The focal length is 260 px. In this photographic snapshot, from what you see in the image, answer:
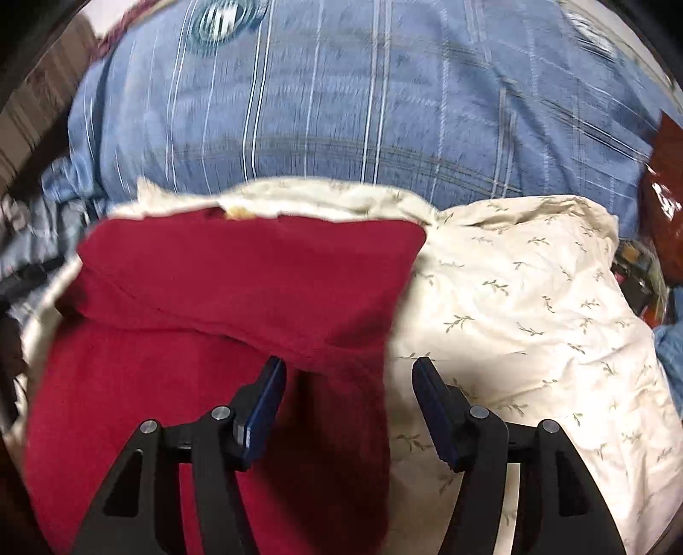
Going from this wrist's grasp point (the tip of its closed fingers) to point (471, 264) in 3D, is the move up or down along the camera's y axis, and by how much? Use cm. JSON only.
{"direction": "up", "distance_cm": 6.1}

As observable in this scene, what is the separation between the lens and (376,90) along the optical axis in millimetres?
233

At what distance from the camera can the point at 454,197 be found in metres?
0.272

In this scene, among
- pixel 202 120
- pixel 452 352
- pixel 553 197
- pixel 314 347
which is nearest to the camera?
pixel 314 347

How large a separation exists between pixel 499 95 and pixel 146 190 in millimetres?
514

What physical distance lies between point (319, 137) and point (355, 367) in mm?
263

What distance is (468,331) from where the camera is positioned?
0.587ft

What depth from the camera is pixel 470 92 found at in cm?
20.7

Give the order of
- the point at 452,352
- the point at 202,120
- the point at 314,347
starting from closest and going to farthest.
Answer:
1. the point at 314,347
2. the point at 452,352
3. the point at 202,120

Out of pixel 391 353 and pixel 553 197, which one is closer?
pixel 391 353

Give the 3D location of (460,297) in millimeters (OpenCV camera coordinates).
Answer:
(90, 4, 193)

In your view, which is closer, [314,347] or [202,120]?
[314,347]

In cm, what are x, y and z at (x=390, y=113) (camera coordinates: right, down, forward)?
(5.0, -20.1, 24.3)

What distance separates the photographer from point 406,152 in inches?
10.25

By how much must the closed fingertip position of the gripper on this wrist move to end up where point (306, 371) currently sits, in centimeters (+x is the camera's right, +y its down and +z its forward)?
(-2.2, 0.5, 0.2)

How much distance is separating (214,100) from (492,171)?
1.225 ft

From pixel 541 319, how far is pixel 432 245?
13.0cm

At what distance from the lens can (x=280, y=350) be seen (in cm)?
13.1

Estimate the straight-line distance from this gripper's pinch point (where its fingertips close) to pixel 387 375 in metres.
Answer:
0.041

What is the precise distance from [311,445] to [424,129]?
30.6 cm

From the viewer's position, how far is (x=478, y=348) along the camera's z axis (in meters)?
0.168

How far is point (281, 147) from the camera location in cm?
27.9

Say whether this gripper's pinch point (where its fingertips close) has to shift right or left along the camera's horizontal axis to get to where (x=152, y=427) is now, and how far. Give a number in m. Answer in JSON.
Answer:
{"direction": "left", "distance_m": 0.063}

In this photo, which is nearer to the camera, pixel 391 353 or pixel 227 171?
pixel 391 353

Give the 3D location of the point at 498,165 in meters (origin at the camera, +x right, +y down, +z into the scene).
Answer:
(0.174, -0.145, 0.238)

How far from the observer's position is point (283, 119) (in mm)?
262

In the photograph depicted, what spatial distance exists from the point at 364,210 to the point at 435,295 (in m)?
0.147
